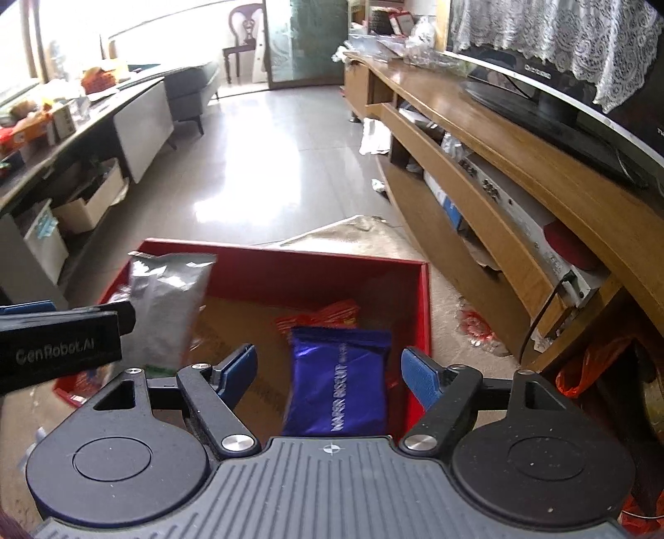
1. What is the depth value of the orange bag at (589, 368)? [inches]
10.2 inches or so.
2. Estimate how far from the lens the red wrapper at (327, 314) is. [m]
Its depth is about 0.267 metres.
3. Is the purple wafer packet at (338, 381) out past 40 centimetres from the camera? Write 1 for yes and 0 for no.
0
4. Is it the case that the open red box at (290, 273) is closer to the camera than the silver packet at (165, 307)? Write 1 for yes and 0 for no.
0
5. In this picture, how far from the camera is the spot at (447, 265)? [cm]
The spot at (447, 265) sits about 55.4 centimetres away.
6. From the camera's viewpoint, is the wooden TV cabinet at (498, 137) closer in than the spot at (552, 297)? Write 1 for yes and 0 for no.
0
